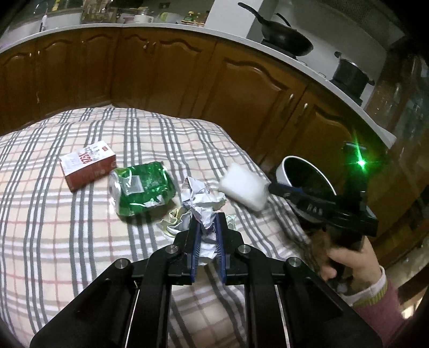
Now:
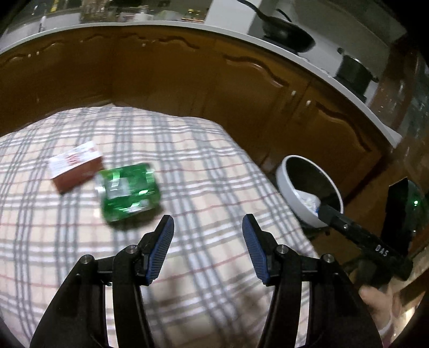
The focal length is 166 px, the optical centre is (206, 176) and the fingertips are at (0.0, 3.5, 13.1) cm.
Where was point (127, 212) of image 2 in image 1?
[142, 207]
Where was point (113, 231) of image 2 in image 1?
[127, 226]
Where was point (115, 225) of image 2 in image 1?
[129, 220]
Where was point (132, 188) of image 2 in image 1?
[145, 185]
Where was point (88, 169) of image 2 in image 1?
[101, 167]
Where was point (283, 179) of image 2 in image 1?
[283, 178]
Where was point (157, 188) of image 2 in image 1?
[171, 185]
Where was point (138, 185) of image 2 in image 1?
[153, 182]
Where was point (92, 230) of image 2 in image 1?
[108, 225]
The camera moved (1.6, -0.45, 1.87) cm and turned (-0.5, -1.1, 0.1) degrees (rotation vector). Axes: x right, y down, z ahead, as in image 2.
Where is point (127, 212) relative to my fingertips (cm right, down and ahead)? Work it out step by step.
Match in image 1: (142, 207)
Lens distortion: too large to triangulate
Depth ≈ 15.6 cm
Right of the camera ≈ -8.2 cm
Down from the camera ≈ 3.7 cm
From the fingertips = (right, down, depth) − fingertips = (-8.2, 3.7, 15.6) − (0.0, 3.5, 13.1) = (-8.2, 0.2, 2.5) cm
Would the fingertips close on that exact spot? no
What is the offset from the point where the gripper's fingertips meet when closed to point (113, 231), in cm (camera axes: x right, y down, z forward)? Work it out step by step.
Match in image 1: (127, 226)
Lens distortion: too large to triangulate
Depth ≈ 16.1 cm
Right of the camera ≈ -10.7 cm
Down from the camera ≈ 6.2 cm
From the fingertips = (right, down, depth) − fingertips = (-10.7, 6.2, 16.1) − (0.0, 3.5, 13.1) = (-10.7, 2.7, 3.0) cm
Would the fingertips close on that exact spot? no
